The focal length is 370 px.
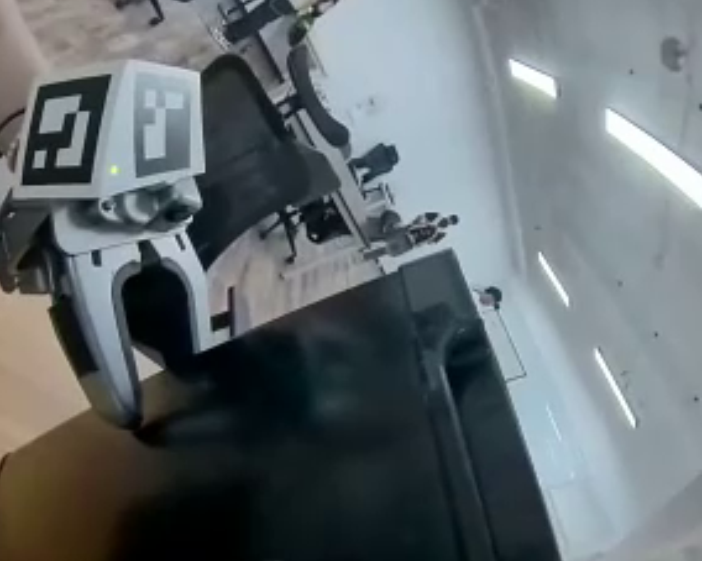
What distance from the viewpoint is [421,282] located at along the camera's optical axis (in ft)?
0.479

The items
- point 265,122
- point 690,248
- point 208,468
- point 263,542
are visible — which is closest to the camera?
point 263,542

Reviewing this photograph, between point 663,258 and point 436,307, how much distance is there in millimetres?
4807

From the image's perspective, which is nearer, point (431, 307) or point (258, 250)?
point (431, 307)

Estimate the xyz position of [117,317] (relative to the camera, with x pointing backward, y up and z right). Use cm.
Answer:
(-18.9, -1.4, -12.4)

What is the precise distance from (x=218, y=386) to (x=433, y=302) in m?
0.095

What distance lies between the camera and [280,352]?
15.1cm

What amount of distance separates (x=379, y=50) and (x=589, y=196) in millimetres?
3795

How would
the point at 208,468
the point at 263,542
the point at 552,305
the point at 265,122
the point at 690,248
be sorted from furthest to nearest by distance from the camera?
1. the point at 552,305
2. the point at 690,248
3. the point at 265,122
4. the point at 208,468
5. the point at 263,542

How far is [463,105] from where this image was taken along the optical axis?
20.137 feet

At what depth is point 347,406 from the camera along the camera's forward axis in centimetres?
12.4

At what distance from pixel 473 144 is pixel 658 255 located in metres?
3.792

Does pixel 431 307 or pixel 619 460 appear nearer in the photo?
pixel 431 307

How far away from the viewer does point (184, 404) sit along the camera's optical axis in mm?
153

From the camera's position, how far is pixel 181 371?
0.167 meters

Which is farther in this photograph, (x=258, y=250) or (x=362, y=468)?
(x=258, y=250)

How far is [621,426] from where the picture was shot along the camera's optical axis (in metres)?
4.485

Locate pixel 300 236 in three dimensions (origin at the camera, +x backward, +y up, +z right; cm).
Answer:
(-411.8, 47.7, -53.6)

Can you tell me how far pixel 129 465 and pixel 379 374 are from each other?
12.2 cm

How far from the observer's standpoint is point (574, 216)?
560.5 centimetres

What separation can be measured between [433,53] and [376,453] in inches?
265.88

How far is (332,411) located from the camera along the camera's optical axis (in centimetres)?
12.5

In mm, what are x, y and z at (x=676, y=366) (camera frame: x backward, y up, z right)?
(-3536, -837, 4020)
